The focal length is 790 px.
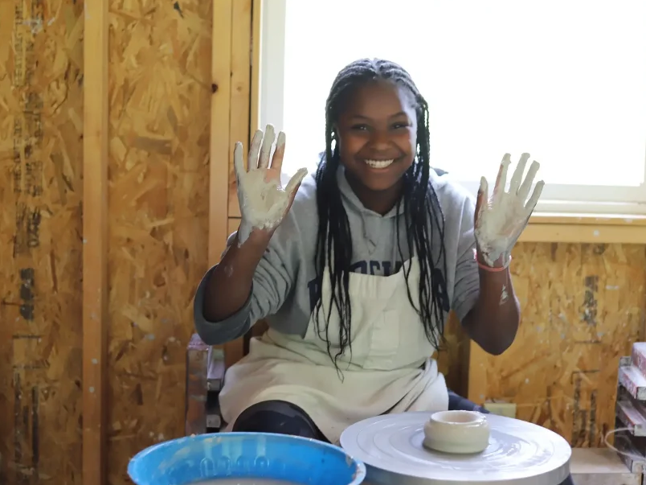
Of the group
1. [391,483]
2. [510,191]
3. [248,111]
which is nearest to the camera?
[391,483]

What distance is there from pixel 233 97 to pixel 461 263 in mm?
742

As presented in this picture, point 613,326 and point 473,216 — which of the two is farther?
point 613,326

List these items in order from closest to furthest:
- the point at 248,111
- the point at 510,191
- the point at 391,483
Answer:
the point at 391,483 → the point at 510,191 → the point at 248,111

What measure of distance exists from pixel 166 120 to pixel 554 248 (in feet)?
3.76

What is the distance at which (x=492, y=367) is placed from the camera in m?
2.25

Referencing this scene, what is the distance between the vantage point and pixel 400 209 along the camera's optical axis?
189 cm

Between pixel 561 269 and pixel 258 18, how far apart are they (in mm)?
1097

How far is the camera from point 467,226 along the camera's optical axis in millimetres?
1915

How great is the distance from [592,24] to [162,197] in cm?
131

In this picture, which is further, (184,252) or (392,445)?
(184,252)

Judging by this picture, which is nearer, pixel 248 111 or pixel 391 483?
pixel 391 483

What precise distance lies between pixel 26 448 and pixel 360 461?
131 cm

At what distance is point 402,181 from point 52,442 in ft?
4.15

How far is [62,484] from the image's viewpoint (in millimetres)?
2280

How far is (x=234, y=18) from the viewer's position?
2.07 metres

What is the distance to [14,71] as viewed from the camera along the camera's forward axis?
2122mm

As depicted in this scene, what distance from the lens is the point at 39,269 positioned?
7.23 ft

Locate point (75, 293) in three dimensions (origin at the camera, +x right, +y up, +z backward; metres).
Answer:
(-0.70, -0.14, -2.21)

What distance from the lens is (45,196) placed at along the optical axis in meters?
2.18

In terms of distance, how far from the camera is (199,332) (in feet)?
5.75

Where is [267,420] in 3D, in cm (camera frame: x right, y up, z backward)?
(-12, -38, -168)

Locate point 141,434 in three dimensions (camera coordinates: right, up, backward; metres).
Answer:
(-0.52, -0.55, -2.27)
